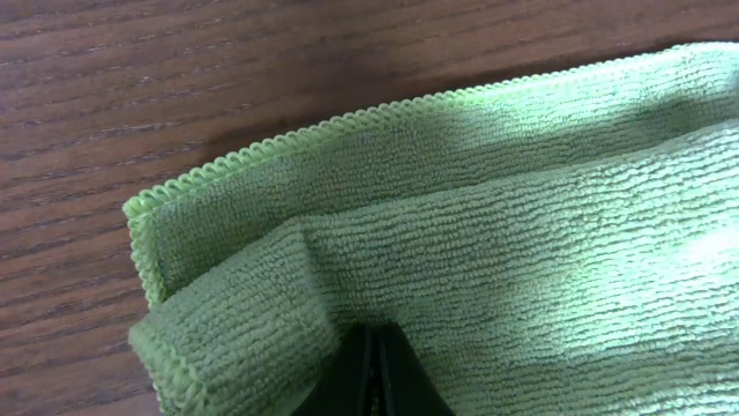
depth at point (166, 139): 0.098 m
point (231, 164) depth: 0.092 m
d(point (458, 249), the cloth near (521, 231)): 0.016 m
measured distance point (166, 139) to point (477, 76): 0.087 m
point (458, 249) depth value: 0.089 m
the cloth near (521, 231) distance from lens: 0.089 m
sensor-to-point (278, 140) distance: 0.094 m
